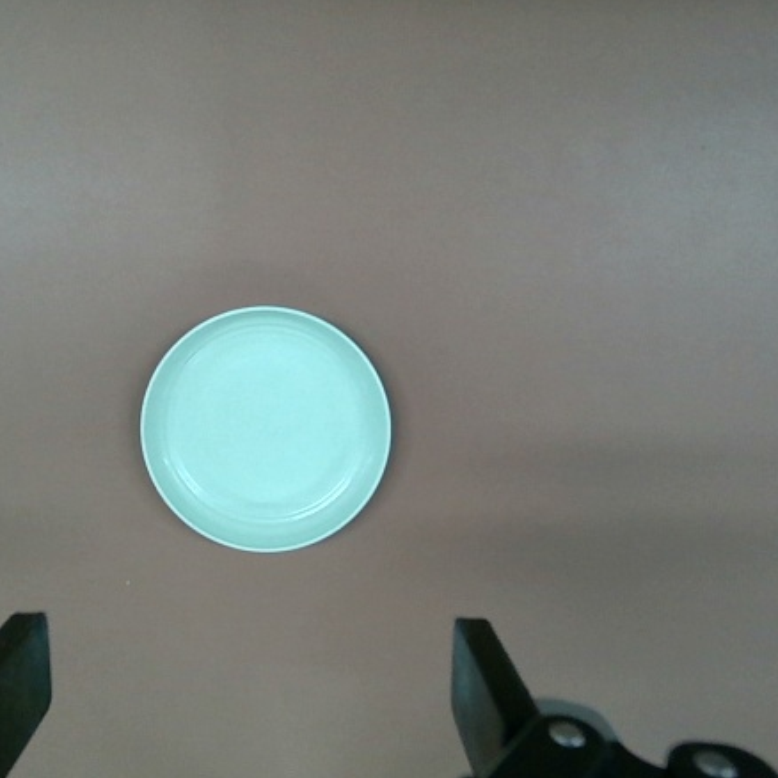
fingers to the green plate seen at [265, 414] forward along the gripper's axis (millimetres):
404
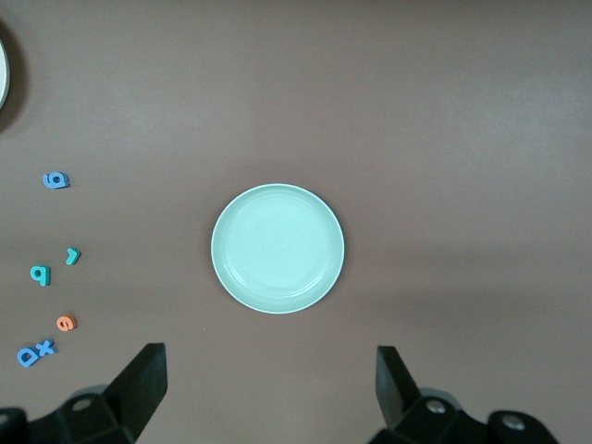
fingers to the green plate seen at [278, 249] forward along the gripper's axis (millimetres):
392
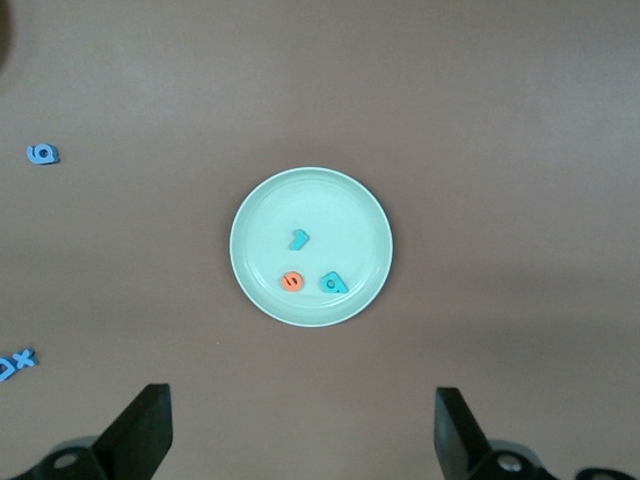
fingers to the blue plate seen at [312, 223] forward along the gripper's axis (millimetres):
407
